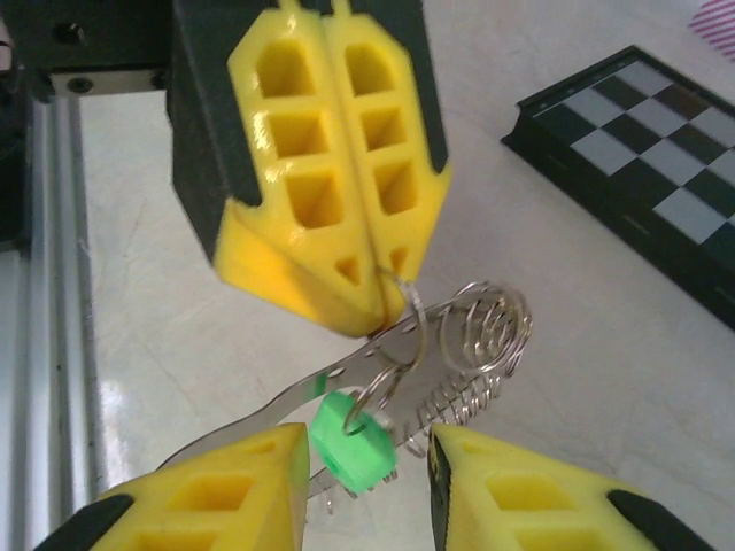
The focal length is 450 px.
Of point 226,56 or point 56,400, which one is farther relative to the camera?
point 56,400

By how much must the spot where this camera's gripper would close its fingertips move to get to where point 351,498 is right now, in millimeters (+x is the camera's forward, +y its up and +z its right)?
(157, -88, -7)

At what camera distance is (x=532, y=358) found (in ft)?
1.000

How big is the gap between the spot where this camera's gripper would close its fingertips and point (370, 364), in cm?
1.7

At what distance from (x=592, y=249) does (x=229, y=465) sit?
357 millimetres

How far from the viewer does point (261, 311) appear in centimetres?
30.6

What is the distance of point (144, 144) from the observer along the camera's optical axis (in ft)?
1.239

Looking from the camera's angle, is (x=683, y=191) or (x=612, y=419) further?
(x=683, y=191)

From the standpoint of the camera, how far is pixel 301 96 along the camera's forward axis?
8.2cm

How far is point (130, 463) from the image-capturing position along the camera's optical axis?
0.820ft

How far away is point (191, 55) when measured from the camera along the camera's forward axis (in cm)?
7.3

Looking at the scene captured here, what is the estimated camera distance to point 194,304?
304 millimetres

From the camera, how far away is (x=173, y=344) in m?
0.288

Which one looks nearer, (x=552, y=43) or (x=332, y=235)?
(x=332, y=235)

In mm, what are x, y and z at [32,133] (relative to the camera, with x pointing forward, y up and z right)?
(373, 120, -275)

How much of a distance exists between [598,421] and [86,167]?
42.1 cm

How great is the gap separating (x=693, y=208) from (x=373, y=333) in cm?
34.9

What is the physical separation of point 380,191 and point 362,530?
212 millimetres

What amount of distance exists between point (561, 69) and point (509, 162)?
0.575ft

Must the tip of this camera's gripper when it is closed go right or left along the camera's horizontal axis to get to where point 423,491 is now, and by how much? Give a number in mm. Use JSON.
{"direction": "right", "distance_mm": 33}

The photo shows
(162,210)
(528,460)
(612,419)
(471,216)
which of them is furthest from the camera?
(471,216)

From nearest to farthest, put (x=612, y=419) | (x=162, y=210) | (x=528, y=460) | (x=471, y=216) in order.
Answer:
(x=528, y=460) → (x=612, y=419) → (x=162, y=210) → (x=471, y=216)

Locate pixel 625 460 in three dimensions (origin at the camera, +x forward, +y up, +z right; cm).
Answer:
(27.3, -11.2, 16.1)

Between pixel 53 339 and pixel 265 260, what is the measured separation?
10.66 inches

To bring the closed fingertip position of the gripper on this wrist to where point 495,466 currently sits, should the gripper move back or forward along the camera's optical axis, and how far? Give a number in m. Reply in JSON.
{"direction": "back", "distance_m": 0.021}

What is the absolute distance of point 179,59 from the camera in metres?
0.077

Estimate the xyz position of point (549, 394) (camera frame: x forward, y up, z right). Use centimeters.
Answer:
(29.2, -7.6, 12.2)
